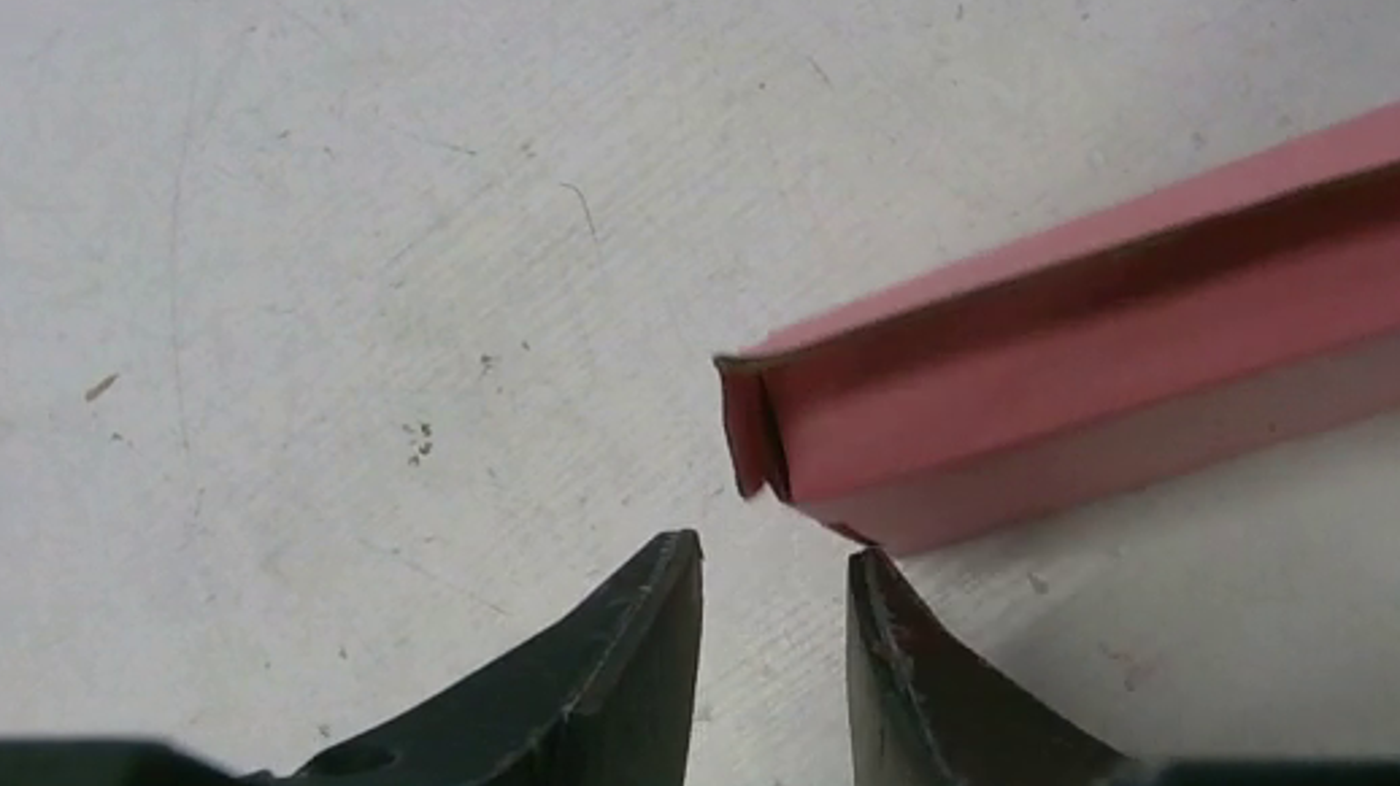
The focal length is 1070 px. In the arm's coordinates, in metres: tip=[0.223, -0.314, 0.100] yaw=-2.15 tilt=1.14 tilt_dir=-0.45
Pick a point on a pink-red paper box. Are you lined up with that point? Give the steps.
Pink-red paper box: at (1366, 268)
Going straight down, the gripper lands at: (884, 613)
Error right in the image ~ 0.080 m
Error up in the image ~ 0.037 m
Image right, in the arm's axes = (cos(yaw), sin(yaw)) = (cos(-2.15), sin(-2.15)) = (-0.547, -0.837)
Image up, in the arm's axes = (-sin(yaw), cos(yaw)) = (0.837, -0.547)
Move = error right * image right + error up * image up = 0.080 * (-0.547, -0.837) + 0.037 * (0.837, -0.547) = (-0.013, -0.087) m
Goal = tip + move = (0.223, -0.314) + (-0.013, -0.087) = (0.210, -0.401) m
Length of the move = sqrt((-0.013)**2 + (-0.087)**2) = 0.088 m
Lined up (within 0.02 m)? 0.088 >= 0.02, so no
